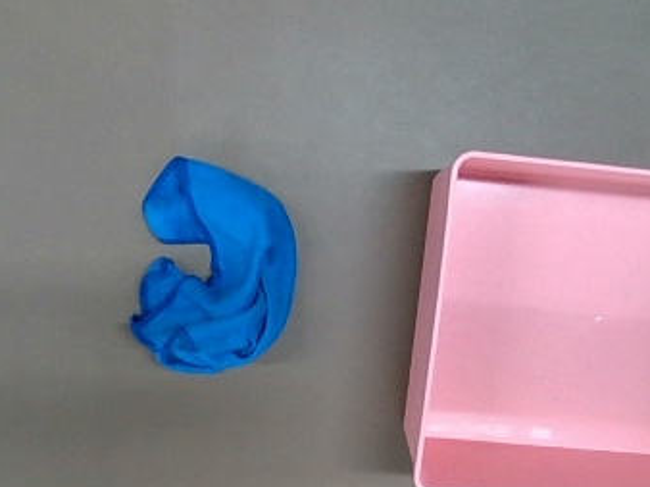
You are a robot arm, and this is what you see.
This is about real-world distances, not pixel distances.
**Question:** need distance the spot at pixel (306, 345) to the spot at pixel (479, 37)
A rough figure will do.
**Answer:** 28 centimetres

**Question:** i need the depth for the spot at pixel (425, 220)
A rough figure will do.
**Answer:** 61 centimetres

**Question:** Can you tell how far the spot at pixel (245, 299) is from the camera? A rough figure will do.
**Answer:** 57 centimetres

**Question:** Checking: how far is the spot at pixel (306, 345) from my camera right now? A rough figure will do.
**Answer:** 61 centimetres

